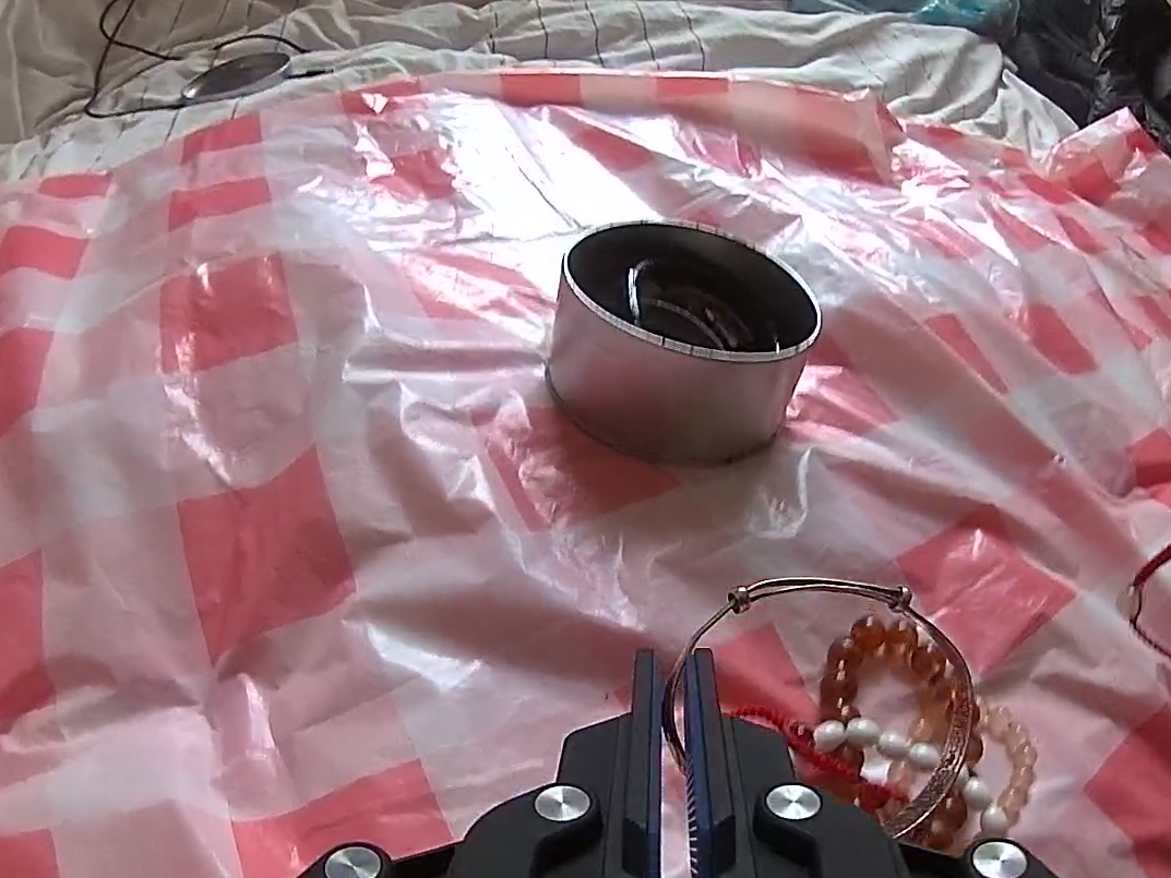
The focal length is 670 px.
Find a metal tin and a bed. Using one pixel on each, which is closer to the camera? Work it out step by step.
Metal tin: at (683, 368), depth ≈ 21.1 cm
Bed: at (621, 25), depth ≈ 58.4 cm
Compare the depths: 21.1 < 58.4
Answer: metal tin
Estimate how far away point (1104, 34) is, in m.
0.667
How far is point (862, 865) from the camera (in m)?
0.066
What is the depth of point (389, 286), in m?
0.252
